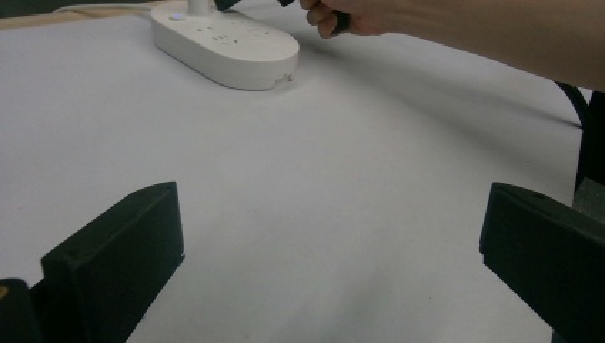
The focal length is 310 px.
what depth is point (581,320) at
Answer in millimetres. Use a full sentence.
From the viewpoint of this photo, point (581,320) is 63 millimetres away.
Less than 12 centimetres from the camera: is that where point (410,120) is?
no
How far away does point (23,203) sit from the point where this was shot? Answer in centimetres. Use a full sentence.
From the lens, point (23,203) is about 17.1 centimetres away.
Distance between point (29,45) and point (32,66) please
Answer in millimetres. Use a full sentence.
The 3D distance between point (29,45) and point (32,66) comes to 46 millimetres.
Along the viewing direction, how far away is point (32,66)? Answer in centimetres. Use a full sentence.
The z-distance from the camera to point (32,66) is 26.8 centimetres.
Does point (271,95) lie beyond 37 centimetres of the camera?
no
